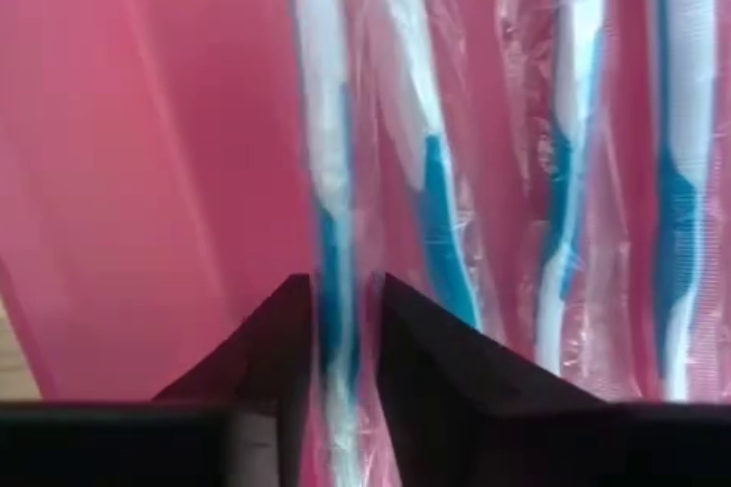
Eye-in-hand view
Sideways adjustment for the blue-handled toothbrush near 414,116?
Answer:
Right: 0.015 m.
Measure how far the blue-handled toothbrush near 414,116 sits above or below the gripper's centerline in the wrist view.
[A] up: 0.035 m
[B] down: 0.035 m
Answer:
A
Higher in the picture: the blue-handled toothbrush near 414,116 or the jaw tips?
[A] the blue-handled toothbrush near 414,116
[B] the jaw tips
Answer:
A
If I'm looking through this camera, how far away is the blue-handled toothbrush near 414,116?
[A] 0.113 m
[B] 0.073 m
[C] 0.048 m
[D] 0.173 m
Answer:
A
